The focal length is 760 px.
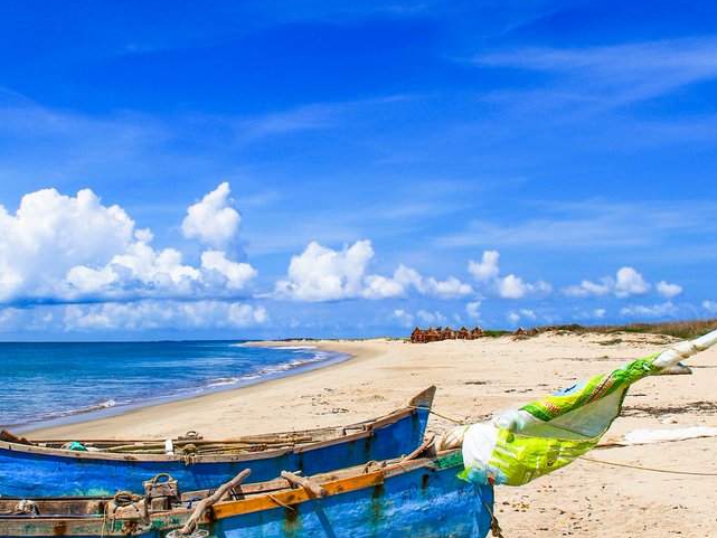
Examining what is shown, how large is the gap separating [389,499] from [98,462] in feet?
14.4

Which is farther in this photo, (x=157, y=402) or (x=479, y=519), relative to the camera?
(x=157, y=402)

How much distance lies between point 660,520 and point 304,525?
14.2 feet

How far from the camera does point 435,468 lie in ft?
22.2

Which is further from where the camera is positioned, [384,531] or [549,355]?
[549,355]

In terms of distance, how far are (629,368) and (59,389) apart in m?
33.4

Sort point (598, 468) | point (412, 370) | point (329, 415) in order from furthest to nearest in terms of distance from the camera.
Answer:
1. point (412, 370)
2. point (329, 415)
3. point (598, 468)

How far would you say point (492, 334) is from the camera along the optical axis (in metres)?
76.9

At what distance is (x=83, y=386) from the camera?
3792 centimetres

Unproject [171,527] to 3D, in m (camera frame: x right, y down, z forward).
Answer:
(-1.62, 2.25, 6.38)

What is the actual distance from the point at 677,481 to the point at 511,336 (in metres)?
62.7

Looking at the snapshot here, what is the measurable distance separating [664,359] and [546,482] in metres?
4.15

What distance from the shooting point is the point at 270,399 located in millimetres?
24379

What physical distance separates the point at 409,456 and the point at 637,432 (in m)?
6.69

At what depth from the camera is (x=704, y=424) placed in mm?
14499

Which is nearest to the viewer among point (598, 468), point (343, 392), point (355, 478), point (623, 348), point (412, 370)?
point (355, 478)

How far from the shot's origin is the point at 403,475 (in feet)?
21.8

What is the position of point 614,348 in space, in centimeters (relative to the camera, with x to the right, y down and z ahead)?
(1403, 451, 4390)

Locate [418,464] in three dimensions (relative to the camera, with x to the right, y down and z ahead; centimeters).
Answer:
(52, 173, 672)

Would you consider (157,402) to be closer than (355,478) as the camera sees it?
No

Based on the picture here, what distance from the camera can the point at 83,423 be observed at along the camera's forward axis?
21273mm

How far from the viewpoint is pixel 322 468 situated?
9.47 metres

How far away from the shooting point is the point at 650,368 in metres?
7.37
